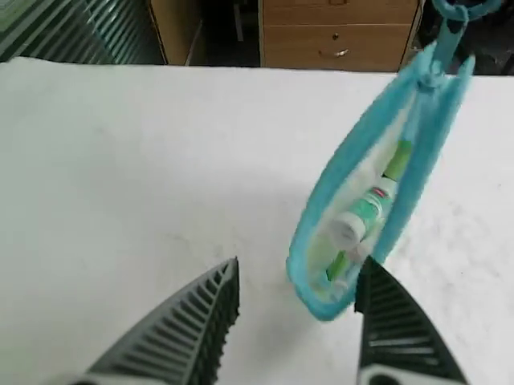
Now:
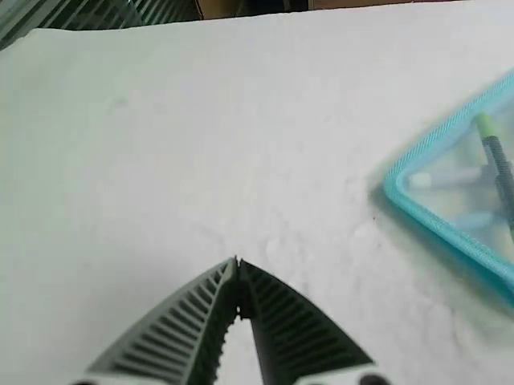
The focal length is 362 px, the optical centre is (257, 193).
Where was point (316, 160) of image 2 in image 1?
[263, 186]
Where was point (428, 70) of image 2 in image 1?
[344, 124]
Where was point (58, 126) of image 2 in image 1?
[48, 148]
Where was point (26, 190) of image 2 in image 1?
[22, 201]
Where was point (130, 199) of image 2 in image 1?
[117, 211]
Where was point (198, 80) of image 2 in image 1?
[171, 118]
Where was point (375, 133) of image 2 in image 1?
[305, 169]
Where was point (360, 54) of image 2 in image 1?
[297, 108]
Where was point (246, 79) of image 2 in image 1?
[210, 120]
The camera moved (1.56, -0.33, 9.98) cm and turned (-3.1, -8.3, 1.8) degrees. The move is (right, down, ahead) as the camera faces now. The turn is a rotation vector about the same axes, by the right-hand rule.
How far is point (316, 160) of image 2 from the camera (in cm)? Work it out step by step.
In image 1: (263, 186)
Lens distortion: small
Without the rotation = (263, 186) rotated by (3.1, 8.3, -1.8) degrees = (316, 165)
Disparity in y = 165 − 160 = 5 px, too small to triangulate
Estimated depth ≈ 29.0 cm
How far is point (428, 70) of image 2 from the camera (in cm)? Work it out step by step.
In image 1: (344, 124)
Lens distortion: small
Without the rotation = (344, 124) rotated by (3.1, 8.3, -1.8) degrees = (401, 96)
Disparity in x = 401 − 428 = -27 px
Pixels from centre = 401 − 257 = 144 px
Depth = (focal length × move right − pixels from centre × move ahead) / disparity = (362 × 1.56 − 144 × 9.98) / (-27) = (564.72 − 1437.12) / (-27) = -872.4 / (-27) = 32.3 cm
